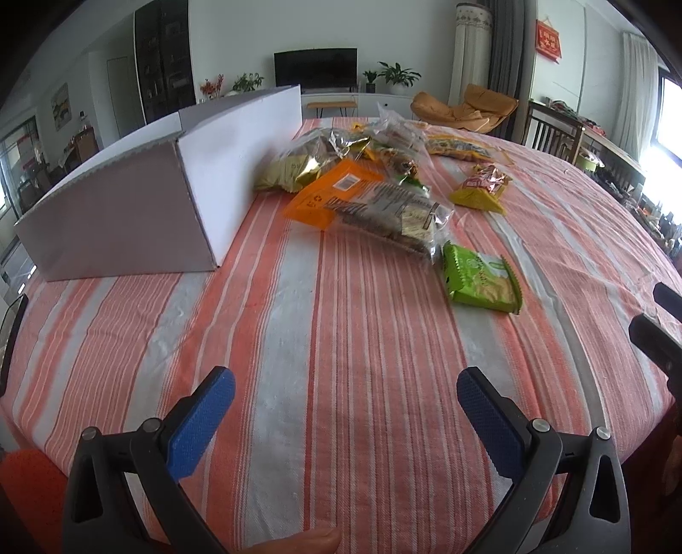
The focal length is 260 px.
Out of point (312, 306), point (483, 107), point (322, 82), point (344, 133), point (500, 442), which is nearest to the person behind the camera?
point (500, 442)

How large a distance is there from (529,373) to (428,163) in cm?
29.3

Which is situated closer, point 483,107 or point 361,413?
point 361,413

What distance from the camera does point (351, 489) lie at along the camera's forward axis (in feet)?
0.287

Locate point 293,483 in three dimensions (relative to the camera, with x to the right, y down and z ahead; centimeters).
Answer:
(-2.2, 8.1, 8.9)

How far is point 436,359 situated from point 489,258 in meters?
0.096

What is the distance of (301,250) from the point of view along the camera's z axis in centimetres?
18.8

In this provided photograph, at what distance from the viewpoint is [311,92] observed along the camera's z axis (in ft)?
7.090

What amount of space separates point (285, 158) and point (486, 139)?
0.552m

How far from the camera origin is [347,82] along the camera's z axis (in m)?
2.090

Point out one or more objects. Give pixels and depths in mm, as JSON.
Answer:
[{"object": "striped tablecloth", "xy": [342, 341], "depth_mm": 138}, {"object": "gold bag", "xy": [307, 163], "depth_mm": 216}, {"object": "long white box", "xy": [222, 171], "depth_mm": 163}, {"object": "green packet", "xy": [482, 277], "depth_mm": 156}]

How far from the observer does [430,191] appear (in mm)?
256

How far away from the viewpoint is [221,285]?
0.165 m

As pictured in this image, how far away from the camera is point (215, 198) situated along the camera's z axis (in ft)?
0.521

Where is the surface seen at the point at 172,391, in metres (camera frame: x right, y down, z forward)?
(-0.093, 0.053, 0.113)

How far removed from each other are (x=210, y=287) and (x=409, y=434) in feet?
0.497

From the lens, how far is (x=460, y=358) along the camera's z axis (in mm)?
130
